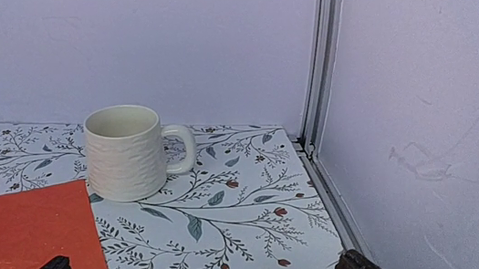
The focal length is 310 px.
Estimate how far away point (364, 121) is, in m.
0.368
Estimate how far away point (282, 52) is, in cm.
48.0
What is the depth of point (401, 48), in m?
0.281
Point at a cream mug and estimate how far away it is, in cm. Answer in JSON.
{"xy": [128, 167], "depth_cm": 32.4}
